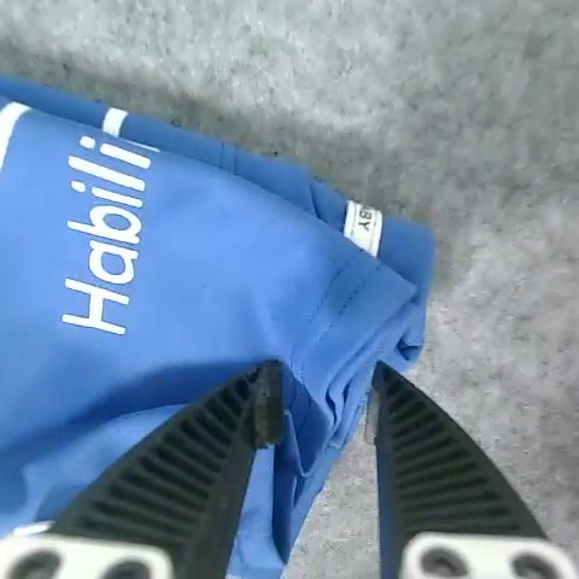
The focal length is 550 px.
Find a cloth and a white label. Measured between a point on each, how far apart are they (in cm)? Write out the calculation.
Cloth: at (120, 259), depth ≈ 14.2 cm
White label: at (363, 223), depth ≈ 14.8 cm
Offset across the image ≈ 6.5 cm
Depth offset = 14.8 − 14.2 = 0.6 cm
Total distance = √(offset across the image² + depth offset²) = √(6.5² + 0.6²) = 6.5 cm
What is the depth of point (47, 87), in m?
0.149
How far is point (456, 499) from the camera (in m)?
0.087
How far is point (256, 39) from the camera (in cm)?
15.4
